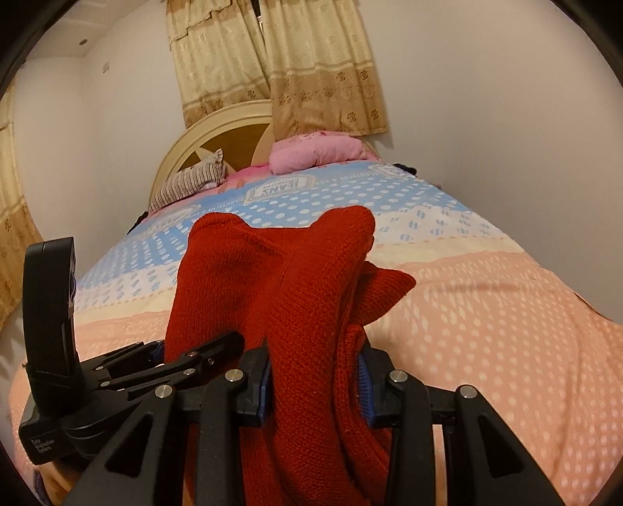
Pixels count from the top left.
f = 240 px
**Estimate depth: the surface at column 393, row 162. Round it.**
1.8 m

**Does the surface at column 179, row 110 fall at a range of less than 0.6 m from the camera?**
no

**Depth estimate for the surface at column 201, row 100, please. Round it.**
1.4 m

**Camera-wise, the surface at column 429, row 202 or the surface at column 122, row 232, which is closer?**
the surface at column 429, row 202

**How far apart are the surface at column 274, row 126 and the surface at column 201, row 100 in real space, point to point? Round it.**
0.6 m

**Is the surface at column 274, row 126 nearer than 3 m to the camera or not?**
yes

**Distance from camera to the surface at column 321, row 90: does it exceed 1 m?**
yes

